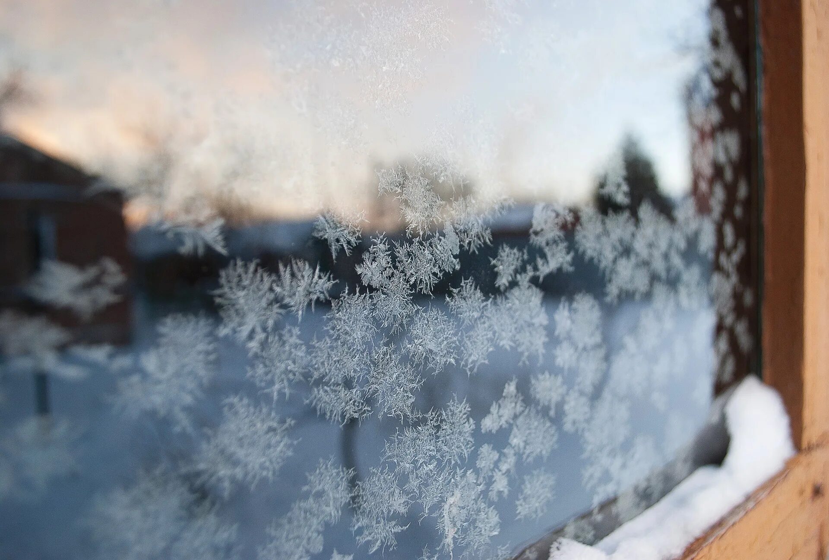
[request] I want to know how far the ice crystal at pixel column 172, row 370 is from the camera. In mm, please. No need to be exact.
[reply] 127
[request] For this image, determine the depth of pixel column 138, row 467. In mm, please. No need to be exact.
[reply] 123
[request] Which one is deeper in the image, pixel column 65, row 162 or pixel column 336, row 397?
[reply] pixel column 336, row 397
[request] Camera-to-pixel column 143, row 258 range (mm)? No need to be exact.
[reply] 123
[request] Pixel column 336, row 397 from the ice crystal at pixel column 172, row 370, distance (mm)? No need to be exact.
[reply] 47
